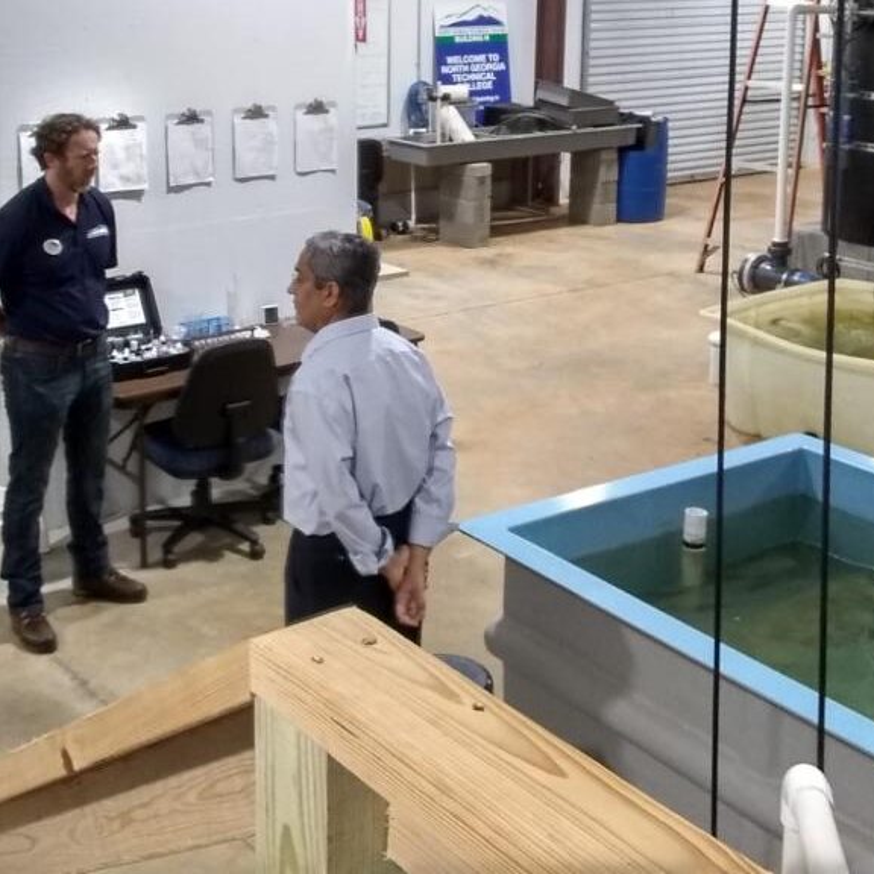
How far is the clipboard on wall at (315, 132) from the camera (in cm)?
629.3
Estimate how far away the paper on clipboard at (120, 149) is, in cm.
574.6
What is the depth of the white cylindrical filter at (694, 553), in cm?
487.1
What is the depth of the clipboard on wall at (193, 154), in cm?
592.6
